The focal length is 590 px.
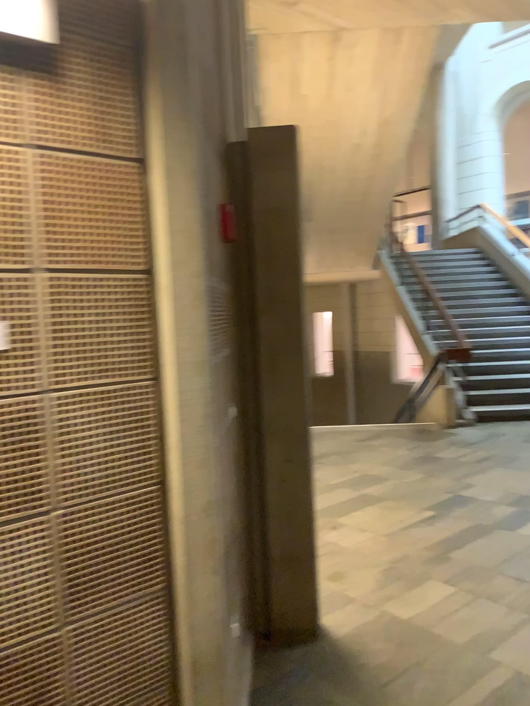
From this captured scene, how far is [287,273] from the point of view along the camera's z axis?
8.31 feet

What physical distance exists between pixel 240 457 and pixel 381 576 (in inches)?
46.9

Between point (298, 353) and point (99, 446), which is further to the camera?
point (298, 353)

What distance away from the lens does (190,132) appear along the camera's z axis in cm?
147

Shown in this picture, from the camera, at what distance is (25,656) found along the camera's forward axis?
3.98 ft

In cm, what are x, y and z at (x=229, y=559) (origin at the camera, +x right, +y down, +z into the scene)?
(-13, 73, 206)

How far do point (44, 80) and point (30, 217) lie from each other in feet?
0.96

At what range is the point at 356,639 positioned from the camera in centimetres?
259

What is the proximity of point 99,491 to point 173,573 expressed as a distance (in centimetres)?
30

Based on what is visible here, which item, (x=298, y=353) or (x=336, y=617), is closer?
(x=298, y=353)

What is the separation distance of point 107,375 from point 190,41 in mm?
1174

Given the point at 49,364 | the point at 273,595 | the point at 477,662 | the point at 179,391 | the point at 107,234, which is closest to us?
the point at 49,364

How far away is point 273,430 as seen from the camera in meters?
2.58

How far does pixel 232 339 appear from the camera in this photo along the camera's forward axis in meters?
2.59

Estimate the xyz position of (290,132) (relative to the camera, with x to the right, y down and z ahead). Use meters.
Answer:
(0.10, -0.96, 2.57)

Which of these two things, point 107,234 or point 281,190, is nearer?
point 107,234

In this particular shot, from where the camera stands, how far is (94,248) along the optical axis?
130cm

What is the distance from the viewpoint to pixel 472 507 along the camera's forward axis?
4191 mm

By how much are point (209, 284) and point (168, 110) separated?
90cm

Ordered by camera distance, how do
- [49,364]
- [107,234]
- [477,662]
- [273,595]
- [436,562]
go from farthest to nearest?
[436,562] > [273,595] > [477,662] > [107,234] > [49,364]

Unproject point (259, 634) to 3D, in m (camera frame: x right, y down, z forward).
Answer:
(-0.03, 1.28, 2.64)

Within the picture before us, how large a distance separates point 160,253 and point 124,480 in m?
0.53

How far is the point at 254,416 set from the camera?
8.55 feet
